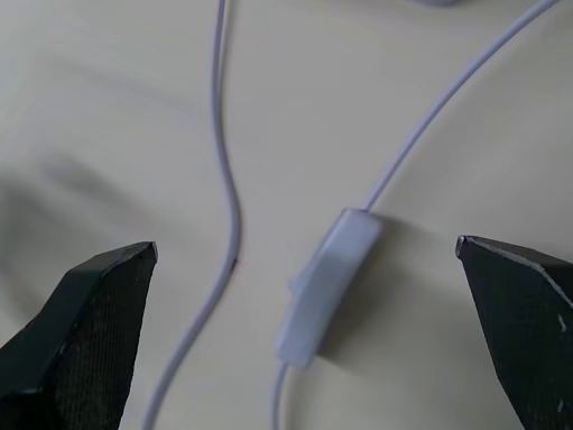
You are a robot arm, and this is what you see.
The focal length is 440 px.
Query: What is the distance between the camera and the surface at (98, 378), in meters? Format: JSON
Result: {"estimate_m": 0.067}
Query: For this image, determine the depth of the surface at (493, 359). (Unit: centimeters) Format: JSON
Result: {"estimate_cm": 8.8}
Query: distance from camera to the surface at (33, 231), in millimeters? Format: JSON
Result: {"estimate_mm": 272}
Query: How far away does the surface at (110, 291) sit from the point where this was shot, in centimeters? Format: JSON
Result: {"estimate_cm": 7.4}
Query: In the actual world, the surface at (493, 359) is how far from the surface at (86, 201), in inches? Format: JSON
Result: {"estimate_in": 9.1}
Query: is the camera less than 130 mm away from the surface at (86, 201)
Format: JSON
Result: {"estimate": false}
